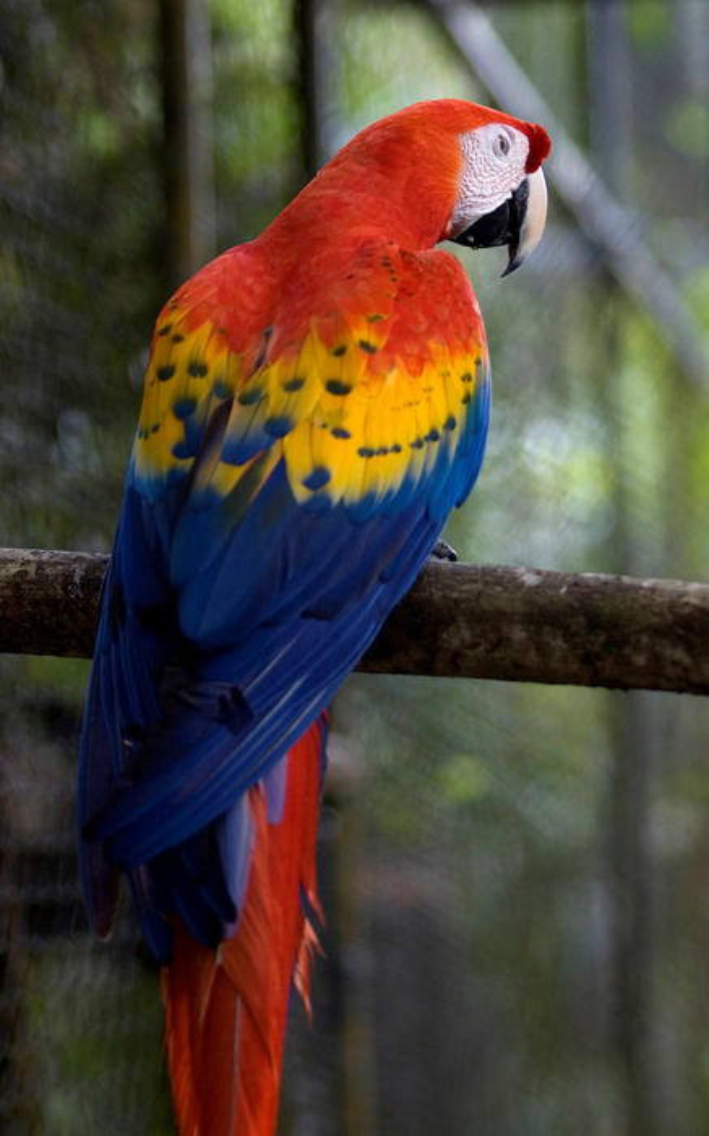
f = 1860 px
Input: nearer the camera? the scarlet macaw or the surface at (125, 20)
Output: The scarlet macaw
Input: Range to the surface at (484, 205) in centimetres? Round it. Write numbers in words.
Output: One hundred thirty-one centimetres
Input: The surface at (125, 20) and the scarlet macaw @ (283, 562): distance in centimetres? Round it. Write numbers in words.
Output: Fifty centimetres
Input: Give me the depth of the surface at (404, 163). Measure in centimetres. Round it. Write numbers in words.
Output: One hundred twenty-two centimetres
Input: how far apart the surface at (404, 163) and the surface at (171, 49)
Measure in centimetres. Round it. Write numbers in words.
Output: Twenty-one centimetres
